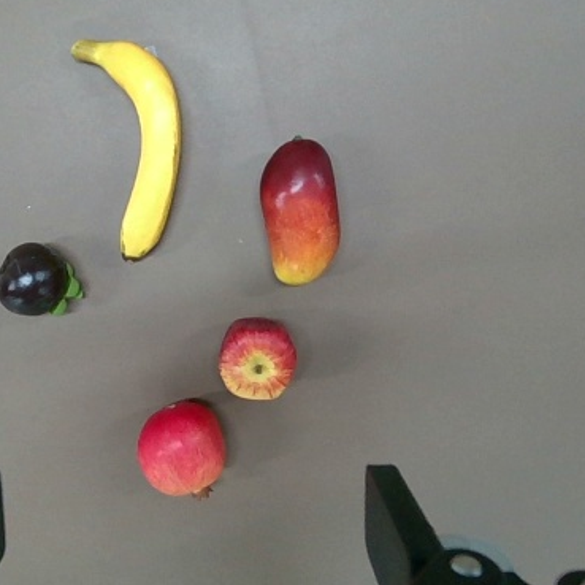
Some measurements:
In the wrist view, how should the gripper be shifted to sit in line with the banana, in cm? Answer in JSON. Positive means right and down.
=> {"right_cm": -6.8, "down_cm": -18.2}
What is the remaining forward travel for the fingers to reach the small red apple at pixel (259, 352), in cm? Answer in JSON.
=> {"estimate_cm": 33.8}
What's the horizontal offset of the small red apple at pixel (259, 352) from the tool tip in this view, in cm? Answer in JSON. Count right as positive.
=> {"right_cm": 3.6}
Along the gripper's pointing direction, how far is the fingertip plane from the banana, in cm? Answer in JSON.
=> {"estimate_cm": 35.9}
